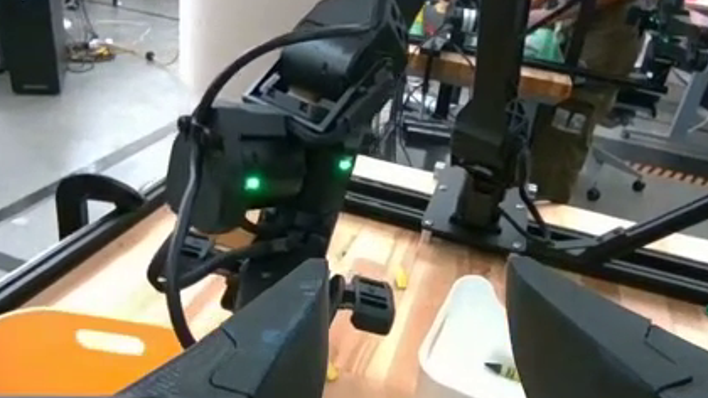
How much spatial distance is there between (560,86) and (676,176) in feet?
6.797

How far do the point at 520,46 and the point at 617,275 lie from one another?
302 millimetres

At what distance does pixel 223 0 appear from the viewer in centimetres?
48.9

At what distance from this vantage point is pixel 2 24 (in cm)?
307.3

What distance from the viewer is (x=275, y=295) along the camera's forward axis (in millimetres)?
87

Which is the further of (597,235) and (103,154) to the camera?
(103,154)

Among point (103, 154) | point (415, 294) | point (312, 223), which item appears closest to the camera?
point (312, 223)

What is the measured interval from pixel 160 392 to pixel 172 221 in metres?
0.611

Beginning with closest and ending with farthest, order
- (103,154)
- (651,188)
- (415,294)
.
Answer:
(415,294)
(103,154)
(651,188)

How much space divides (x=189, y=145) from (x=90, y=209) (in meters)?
0.372

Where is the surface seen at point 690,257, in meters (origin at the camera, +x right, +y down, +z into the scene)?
(0.438, 0.076, 0.692)

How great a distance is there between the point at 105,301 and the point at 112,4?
217.44 inches

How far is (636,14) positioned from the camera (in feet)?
5.389

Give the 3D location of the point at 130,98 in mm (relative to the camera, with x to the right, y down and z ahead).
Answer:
(-1358, -613, 3358)

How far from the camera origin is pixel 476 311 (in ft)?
1.540

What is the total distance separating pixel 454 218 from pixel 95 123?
2.778 m

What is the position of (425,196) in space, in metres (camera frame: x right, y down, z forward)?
(0.098, -0.004, 0.740)

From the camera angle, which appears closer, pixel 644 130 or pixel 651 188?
pixel 651 188

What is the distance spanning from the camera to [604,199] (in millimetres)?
2807

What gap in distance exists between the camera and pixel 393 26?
1.165 ft

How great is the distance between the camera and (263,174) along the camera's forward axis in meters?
0.326

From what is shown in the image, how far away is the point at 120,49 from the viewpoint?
4123 millimetres

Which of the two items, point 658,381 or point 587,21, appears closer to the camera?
point 658,381
